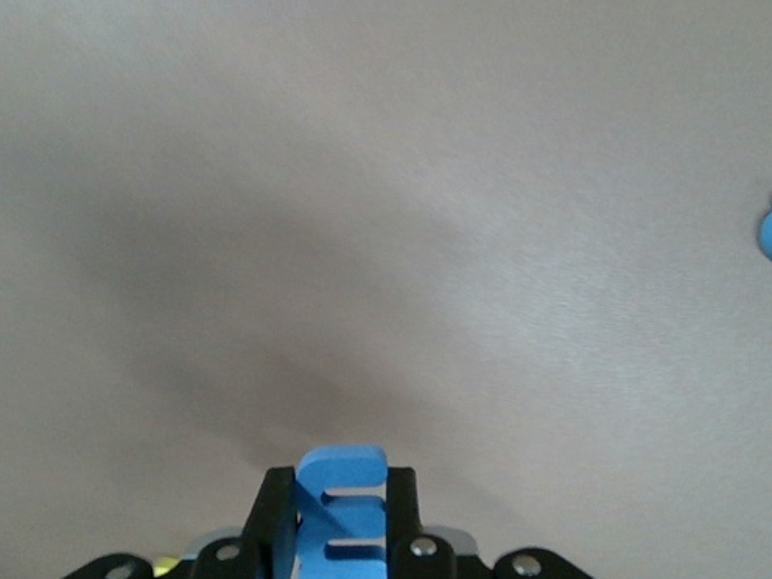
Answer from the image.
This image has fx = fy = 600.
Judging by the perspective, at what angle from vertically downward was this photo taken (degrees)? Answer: approximately 4 degrees
